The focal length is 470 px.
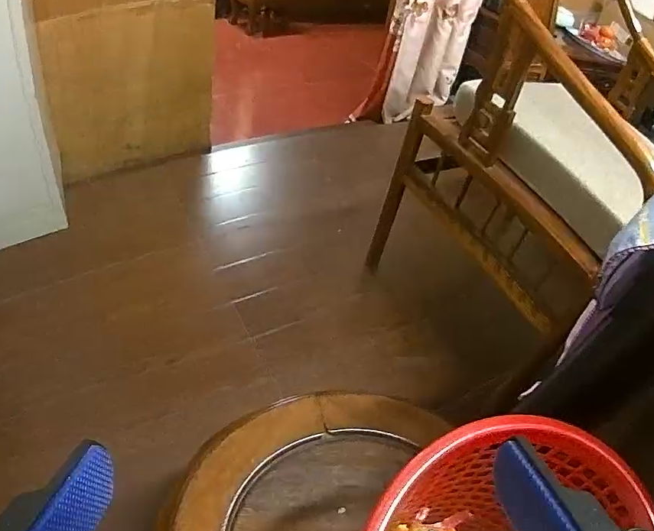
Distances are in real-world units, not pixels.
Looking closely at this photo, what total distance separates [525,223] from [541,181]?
7.6cm

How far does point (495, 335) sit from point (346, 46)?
2.14m

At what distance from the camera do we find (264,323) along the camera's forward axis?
968 millimetres

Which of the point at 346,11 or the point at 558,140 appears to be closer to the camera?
the point at 558,140

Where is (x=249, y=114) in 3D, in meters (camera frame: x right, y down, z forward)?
(-0.299, -0.606, 1.791)

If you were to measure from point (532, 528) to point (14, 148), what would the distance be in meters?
1.10

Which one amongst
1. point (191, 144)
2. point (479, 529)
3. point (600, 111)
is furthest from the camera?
point (191, 144)

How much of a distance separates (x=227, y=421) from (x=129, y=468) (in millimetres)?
197

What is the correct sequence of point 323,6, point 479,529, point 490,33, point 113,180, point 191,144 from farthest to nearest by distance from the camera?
point 323,6 > point 490,33 > point 191,144 > point 113,180 > point 479,529

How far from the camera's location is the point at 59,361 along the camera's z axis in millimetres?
802

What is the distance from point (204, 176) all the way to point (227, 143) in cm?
23.7

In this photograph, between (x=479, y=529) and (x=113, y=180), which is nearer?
(x=479, y=529)

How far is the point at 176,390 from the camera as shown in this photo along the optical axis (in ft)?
2.68

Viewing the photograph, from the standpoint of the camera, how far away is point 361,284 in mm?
1097

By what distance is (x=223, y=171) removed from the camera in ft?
4.43

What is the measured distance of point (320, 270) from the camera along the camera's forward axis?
111.1cm

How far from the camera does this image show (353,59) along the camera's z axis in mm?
2431

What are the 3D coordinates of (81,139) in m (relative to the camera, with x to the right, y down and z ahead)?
(-0.724, -0.394, 1.241)

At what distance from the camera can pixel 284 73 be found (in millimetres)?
2154

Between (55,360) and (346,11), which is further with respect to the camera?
(346,11)

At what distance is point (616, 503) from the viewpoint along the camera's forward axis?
228 mm

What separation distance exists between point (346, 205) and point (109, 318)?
0.71 metres

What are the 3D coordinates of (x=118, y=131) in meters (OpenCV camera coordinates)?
(-0.625, -0.423, 1.300)
